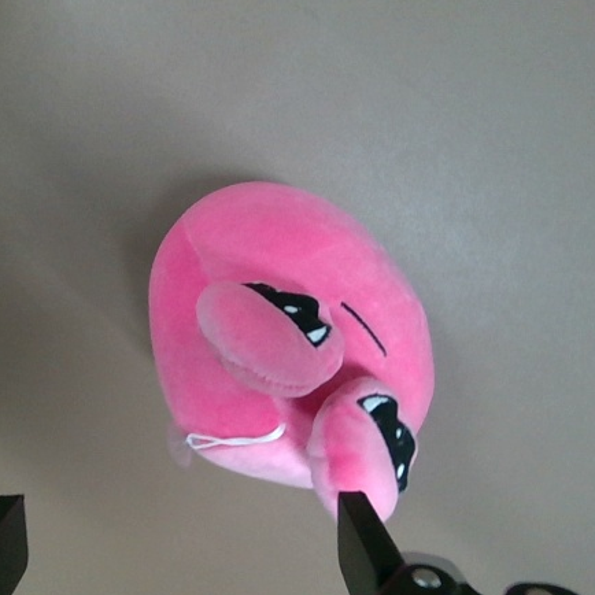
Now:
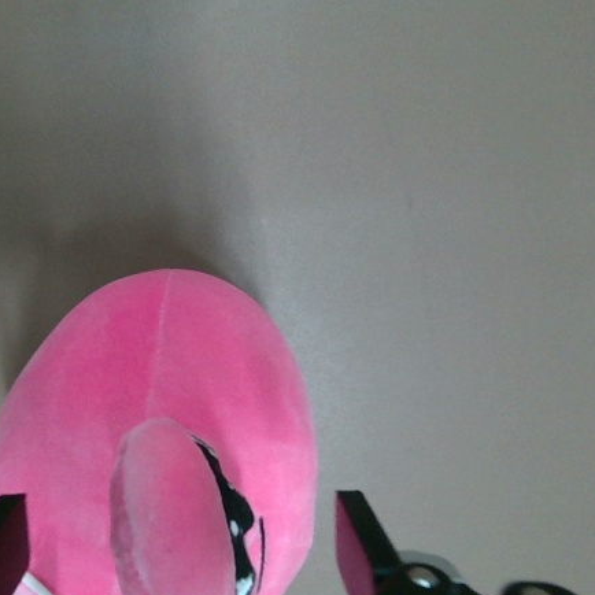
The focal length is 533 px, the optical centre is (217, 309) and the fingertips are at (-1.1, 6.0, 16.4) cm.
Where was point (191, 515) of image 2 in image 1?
[240, 313]
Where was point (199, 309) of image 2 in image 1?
[210, 215]
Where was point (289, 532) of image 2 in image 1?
[375, 299]
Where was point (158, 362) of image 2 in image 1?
[205, 265]
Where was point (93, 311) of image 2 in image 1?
[157, 272]
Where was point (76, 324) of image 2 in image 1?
[153, 287]
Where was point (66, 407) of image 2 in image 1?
[178, 335]
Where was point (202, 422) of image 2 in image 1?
[254, 275]
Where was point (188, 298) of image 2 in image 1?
[199, 215]
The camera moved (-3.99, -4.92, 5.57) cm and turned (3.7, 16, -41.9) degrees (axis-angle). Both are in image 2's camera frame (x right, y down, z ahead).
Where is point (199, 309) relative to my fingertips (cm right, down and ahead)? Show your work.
Same point in image 1: (210, 215)
Lens distortion: small
Without the rotation = (210, 215) rotated by (-3.7, -16, 41.9) degrees = (126, 212)
Shift in y = 212 - 309 = -97 px
Pixels from centre = 212 - 309 = -97 px
Depth = (focal length * move down - pixels from centre * move ahead) / shift = (533 * (-4.92) - (-97) * 5.57) / (-97) = (-2622.36 - (-540.29)) / (-97) = -2082.07 / (-97) = 21.5 cm
Right of the camera = (x - centre x) * depth / focal length = (199 - 217) * 21.5 / 533 = -0.7 cm
Down from the camera = (y - centre y) * depth / focal length = (309 - 309) * 21.5 / 533 = 0.0 cm
From the fingertips = (right, down, depth) - fingertips = (-0.7, 0.0, 21.5) - (-1.1, 6.0, 16.4) = (0.4, -6.0, 5.1) cm
Between the fingers? no
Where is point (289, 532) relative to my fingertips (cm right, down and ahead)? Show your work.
Same point in image 1: (375, 299)
Lens distortion: small
Without the rotation = (375, 299) rotated by (-3.7, -16, 41.9) degrees = (190, 384)
Shift in y = 384 - 532 = -148 px
Pixels from centre = 384 - 309 = 75 px
Depth = (focal length * move down - pixels from centre * move ahead) / shift = (533 * (-4.92) - 75 * 5.57) / (-148) = (-2622.36 - 417.75) / (-148) = -3040.11 / (-148) = 20.5 cm
Right of the camera = (x - centre x) * depth / focal length = (289 - 217) * 20.5 / 533 = 2.8 cm
Down from the camera = (y - centre y) * depth / focal length = (532 - 309) * 20.5 / 533 = 8.6 cm
From the fingertips = (right, down, depth) - fingertips = (2.8, 8.6, 20.5) - (-1.1, 6.0, 16.4) = (3.9, 2.6, 4.1) cm
Between the fingers? no
